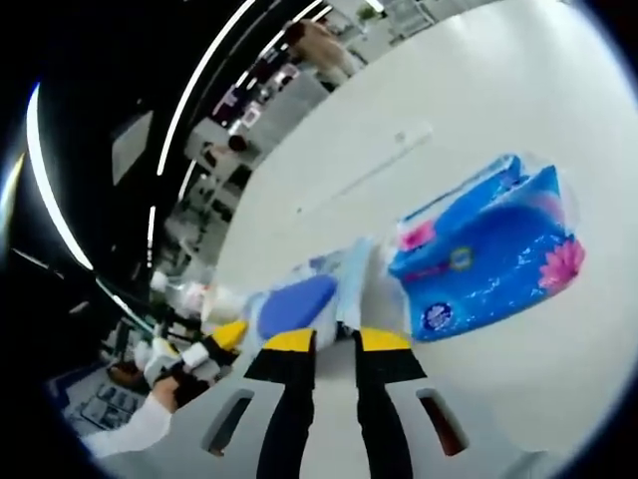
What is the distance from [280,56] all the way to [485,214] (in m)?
3.35

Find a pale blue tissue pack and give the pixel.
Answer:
(303, 299)

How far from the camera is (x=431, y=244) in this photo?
0.12 m

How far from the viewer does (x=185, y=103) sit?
2987 millimetres

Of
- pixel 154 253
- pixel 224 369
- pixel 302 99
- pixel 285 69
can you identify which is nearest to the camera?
pixel 224 369

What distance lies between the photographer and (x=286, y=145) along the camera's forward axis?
713 mm

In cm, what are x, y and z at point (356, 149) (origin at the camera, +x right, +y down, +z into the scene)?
(4.1, -13.4, 31.7)

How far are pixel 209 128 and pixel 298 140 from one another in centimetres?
400.1

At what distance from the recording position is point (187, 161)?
368.7 cm

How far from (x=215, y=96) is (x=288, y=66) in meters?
2.26

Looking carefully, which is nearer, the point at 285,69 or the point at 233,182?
the point at 285,69

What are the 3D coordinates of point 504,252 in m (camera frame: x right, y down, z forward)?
(0.108, 0.012, 0.099)

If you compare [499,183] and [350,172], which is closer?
[499,183]

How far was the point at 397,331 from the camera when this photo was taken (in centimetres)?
14.2

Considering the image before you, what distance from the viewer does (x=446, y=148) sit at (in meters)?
0.18

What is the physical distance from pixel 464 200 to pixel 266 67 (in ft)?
11.06

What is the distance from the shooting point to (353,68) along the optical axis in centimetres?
189.9

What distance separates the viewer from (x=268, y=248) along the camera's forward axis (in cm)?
38.6

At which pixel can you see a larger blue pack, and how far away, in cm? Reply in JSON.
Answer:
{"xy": [489, 255], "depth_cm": 10.6}
